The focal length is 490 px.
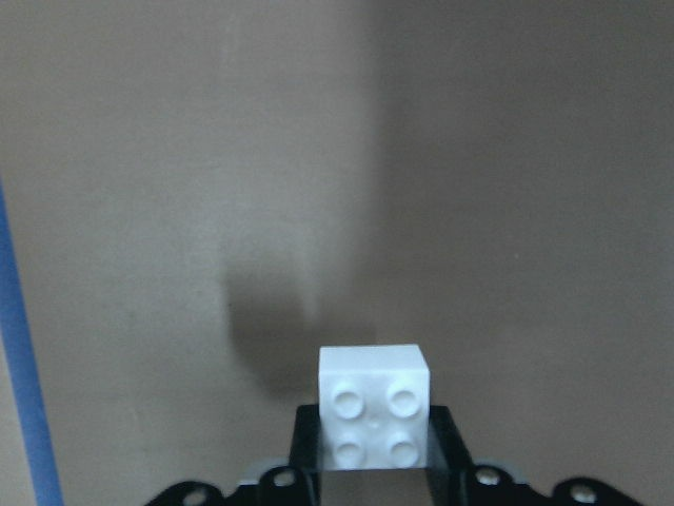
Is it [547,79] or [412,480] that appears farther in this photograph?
[547,79]

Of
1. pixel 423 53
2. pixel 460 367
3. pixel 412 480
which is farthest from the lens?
pixel 460 367

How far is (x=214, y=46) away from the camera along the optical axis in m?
0.187

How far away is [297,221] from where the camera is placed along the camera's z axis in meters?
0.199

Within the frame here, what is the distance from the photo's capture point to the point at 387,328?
208 mm

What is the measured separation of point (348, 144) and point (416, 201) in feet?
0.116

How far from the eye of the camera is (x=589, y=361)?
0.210 m

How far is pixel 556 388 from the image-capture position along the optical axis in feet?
0.698

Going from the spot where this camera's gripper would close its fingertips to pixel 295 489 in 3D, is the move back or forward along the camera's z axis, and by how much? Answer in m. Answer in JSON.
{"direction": "back", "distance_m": 0.053}

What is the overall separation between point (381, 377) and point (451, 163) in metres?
0.093

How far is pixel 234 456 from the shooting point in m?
0.222

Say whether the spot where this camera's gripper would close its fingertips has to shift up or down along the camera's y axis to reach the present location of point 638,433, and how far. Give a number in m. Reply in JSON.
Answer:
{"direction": "down", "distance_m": 0.022}

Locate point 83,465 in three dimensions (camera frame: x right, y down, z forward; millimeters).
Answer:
(-117, 96, 222)

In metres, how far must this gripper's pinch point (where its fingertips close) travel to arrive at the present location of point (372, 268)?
0.067

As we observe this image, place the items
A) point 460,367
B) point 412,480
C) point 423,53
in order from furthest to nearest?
point 460,367 → point 423,53 → point 412,480

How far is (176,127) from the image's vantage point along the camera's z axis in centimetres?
19.3

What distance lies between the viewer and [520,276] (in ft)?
0.665

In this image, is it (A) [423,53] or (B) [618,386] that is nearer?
(A) [423,53]

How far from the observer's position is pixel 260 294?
20.6cm

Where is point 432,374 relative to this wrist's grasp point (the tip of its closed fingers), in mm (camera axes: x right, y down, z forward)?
(28, -5, 52)

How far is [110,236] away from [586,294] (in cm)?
19.9

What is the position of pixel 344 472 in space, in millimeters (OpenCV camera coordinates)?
(2, 91, 203)

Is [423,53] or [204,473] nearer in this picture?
[423,53]

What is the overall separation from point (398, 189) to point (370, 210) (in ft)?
0.046

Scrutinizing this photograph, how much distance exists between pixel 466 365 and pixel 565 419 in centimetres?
5.2

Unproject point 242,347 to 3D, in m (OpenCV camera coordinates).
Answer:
(-0.042, 0.040, 0.210)

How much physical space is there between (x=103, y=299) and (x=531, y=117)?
190 millimetres
